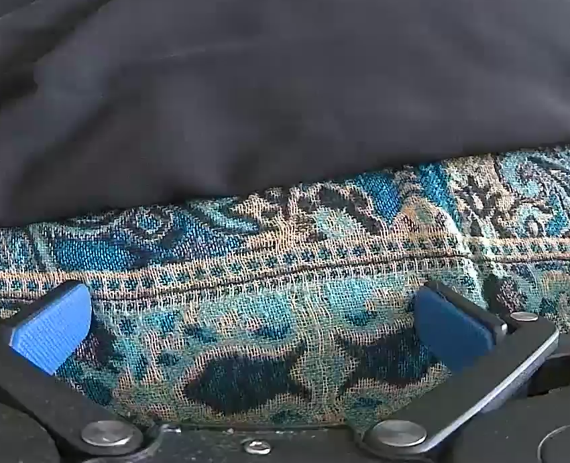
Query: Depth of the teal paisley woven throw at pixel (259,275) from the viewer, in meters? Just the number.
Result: 0.157
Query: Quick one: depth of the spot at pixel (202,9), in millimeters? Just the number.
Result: 210
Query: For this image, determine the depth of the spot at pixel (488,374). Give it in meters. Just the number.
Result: 0.077
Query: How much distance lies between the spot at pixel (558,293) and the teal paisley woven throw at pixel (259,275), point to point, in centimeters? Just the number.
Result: 10.5
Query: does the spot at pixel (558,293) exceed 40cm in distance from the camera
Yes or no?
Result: No
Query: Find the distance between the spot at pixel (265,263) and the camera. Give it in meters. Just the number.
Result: 0.159
